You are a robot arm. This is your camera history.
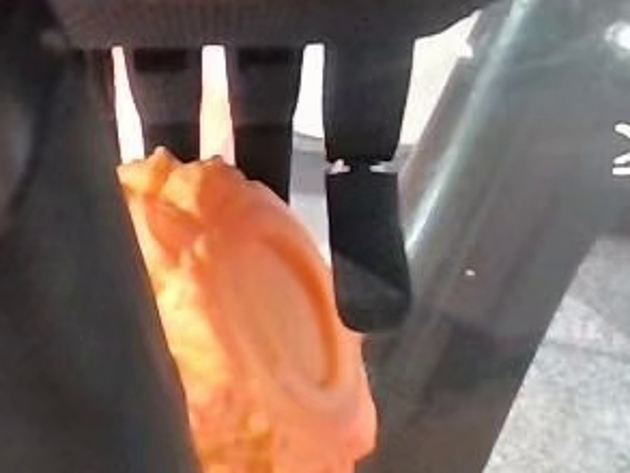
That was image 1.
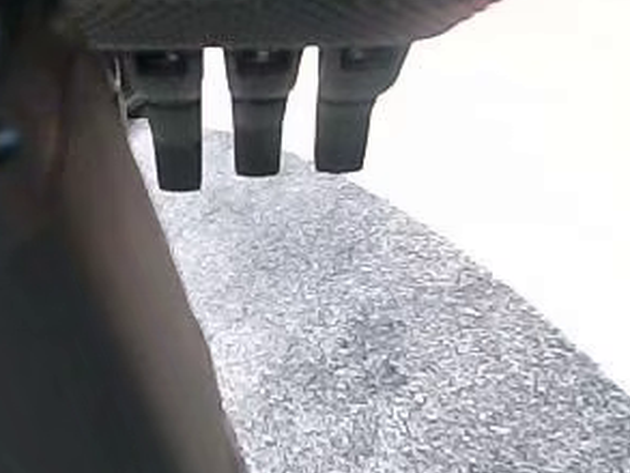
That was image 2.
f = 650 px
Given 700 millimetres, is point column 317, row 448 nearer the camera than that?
Yes.
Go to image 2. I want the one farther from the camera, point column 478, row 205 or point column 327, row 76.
Point column 478, row 205.
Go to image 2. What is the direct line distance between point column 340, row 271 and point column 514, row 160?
184 millimetres.
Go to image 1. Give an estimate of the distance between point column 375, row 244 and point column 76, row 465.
79 millimetres.
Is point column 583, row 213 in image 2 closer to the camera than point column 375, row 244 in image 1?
No.
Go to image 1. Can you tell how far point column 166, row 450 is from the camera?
81 millimetres.
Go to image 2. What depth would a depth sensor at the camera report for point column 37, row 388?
61 millimetres.
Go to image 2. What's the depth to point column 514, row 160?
620 millimetres.
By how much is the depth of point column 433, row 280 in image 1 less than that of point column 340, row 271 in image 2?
356 millimetres.
